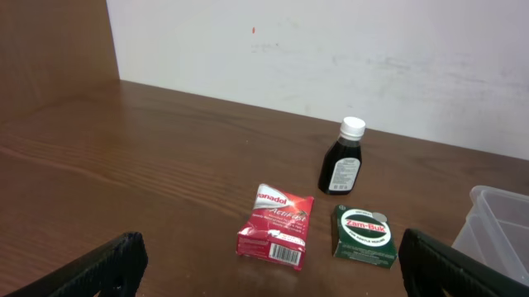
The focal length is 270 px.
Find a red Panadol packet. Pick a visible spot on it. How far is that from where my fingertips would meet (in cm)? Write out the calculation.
Where the fingertips would meet: at (264, 243), depth: about 9.5 cm
Red Panadol packet: at (273, 233), depth: about 26.7 cm
Forward = object depth - fingertip depth = 26.7 - 9.5 = 17.2 cm
Right of the fingertips: about 0.7 cm
Down from the fingertips: about 5.1 cm
Total distance = sqrt(forward^2 + right^2 + down^2) = sqrt(17.2^2 + 0.7^2 + 5.1^2) = 18.0 cm
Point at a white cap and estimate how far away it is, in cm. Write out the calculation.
Location: (353, 124)
Opposite edges: (340, 127), (363, 130)
Size in the image = sqrt((363 - 340)^2 + (130 - 127)^2) = 23 px
Real size: about 2.8 cm
Distance from the camera = focal length * real size / size in the image = 270 * 2.8 / 23 = 32.9 cm
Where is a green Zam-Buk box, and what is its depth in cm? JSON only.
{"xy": [362, 239], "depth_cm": 28.7}
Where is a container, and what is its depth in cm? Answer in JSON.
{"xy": [493, 238], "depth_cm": 20.9}
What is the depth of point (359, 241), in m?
0.285
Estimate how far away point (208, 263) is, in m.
0.273
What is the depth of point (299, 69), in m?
0.573
